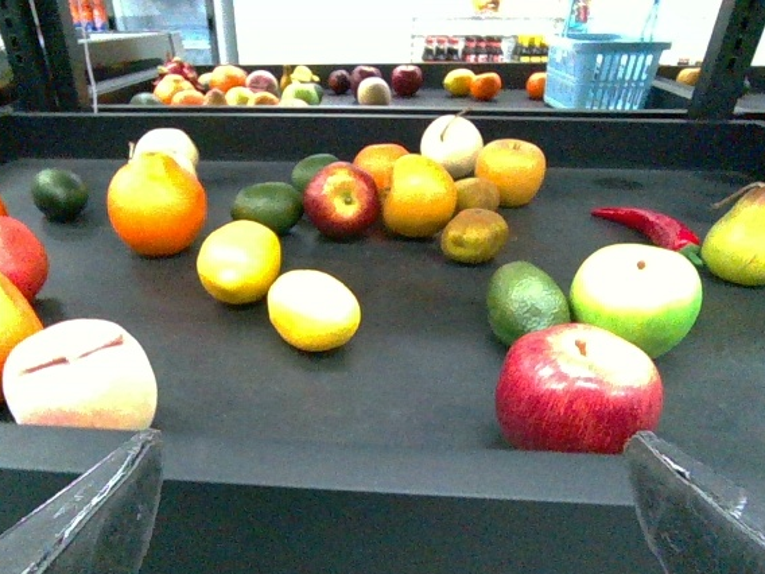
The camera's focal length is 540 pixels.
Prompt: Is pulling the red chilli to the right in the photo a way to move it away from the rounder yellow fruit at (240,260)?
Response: Yes.

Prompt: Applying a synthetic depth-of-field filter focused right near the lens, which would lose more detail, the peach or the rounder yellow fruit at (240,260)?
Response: The rounder yellow fruit.

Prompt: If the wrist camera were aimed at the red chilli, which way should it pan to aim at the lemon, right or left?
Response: Left.

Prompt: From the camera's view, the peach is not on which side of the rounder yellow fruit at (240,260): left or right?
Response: Right.

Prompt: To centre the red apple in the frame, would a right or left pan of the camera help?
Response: Right.

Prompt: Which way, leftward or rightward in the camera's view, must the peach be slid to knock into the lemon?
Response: Rightward.

